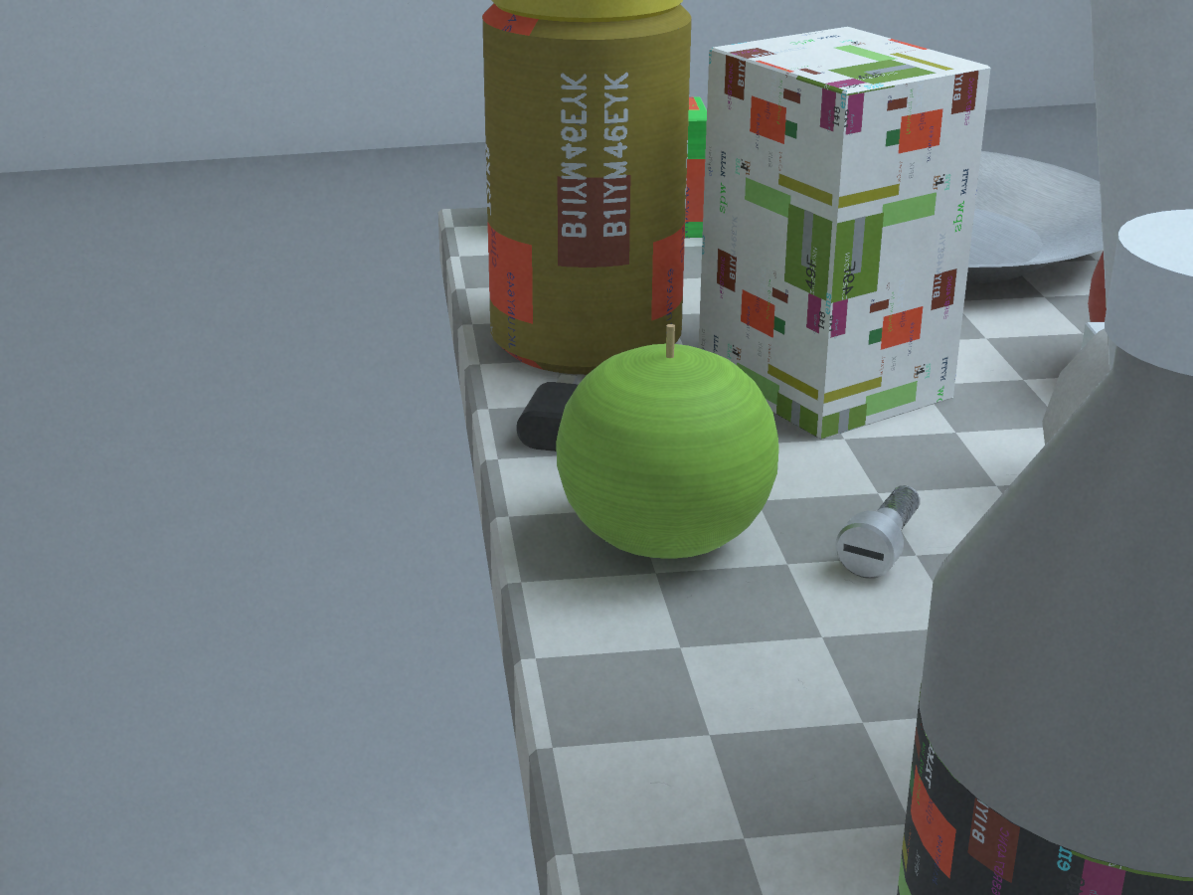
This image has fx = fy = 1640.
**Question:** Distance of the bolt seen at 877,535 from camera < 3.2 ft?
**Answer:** Yes.

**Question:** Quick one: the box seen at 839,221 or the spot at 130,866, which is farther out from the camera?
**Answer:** spot at 130,866

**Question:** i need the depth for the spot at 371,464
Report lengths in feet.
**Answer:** 7.0

